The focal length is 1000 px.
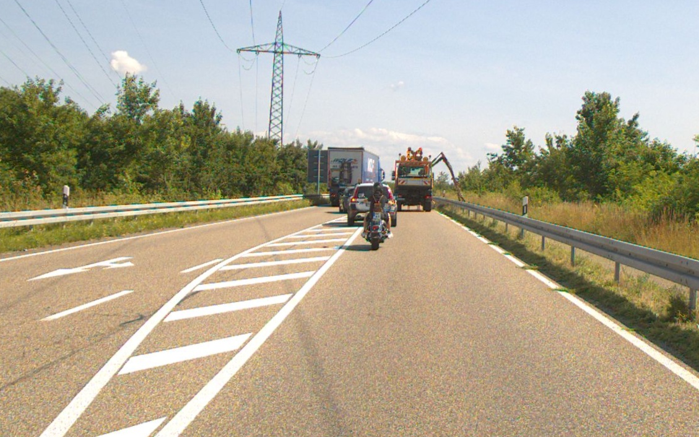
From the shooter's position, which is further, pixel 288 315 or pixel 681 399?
pixel 288 315

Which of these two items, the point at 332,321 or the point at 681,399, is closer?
the point at 681,399

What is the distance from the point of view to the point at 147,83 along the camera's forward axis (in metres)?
47.8

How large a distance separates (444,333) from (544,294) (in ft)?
13.3

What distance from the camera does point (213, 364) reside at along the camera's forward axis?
8.62 meters

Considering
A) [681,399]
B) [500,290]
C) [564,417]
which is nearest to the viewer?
[564,417]

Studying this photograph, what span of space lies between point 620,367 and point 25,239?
16.6 m

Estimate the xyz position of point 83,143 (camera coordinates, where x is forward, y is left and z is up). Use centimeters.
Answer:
(4706, 1223, 332)

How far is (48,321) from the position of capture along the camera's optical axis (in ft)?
36.8

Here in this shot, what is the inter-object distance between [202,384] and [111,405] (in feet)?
3.24

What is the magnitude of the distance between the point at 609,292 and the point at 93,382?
26.5 ft

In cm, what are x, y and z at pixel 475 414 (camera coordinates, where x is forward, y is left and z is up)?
(683, -86, -128)

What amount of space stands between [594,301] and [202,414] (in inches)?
301

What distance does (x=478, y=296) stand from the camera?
13.7 m

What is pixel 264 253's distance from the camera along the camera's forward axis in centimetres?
2192

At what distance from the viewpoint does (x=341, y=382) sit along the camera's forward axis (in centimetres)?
796

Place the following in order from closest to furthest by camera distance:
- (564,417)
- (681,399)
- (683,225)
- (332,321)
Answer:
(564,417)
(681,399)
(332,321)
(683,225)

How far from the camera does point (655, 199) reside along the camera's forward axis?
30.1 metres

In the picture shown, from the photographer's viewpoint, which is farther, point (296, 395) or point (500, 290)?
point (500, 290)

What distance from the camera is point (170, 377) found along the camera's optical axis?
26.2 ft

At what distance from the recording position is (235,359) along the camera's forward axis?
28.6ft

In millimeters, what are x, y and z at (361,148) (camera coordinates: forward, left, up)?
(70669, -890, 4745)

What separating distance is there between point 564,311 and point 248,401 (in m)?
6.08
